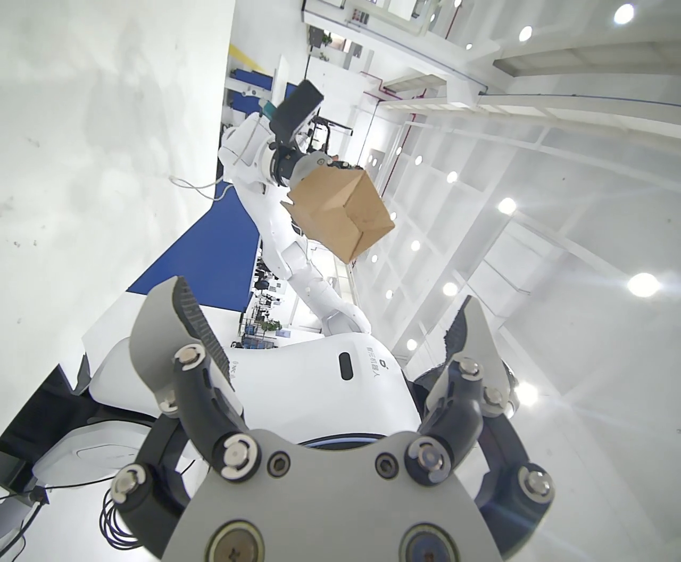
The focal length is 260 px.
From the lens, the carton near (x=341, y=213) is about 0.28 meters away.
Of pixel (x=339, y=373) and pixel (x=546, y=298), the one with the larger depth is pixel (x=546, y=298).
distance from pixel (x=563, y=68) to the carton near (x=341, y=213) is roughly 6.07 meters
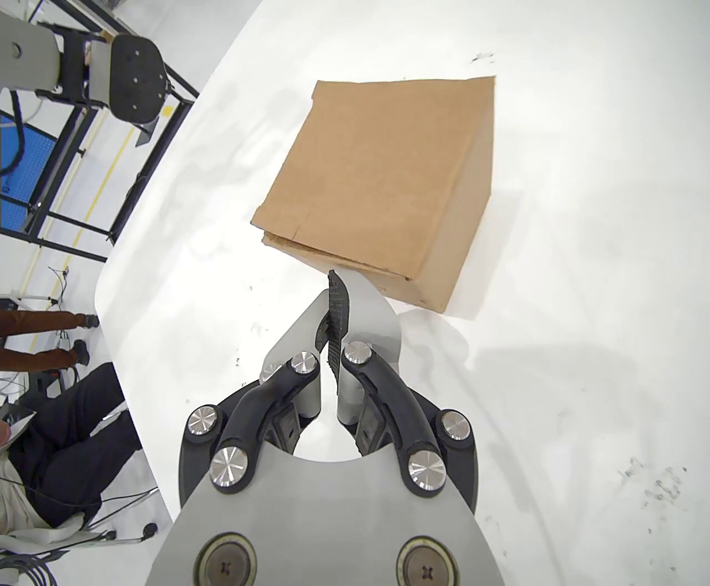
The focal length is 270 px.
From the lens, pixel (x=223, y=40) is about 1.69 meters away.
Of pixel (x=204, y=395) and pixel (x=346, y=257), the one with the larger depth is pixel (x=204, y=395).
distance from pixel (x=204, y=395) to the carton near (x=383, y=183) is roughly 0.24 meters
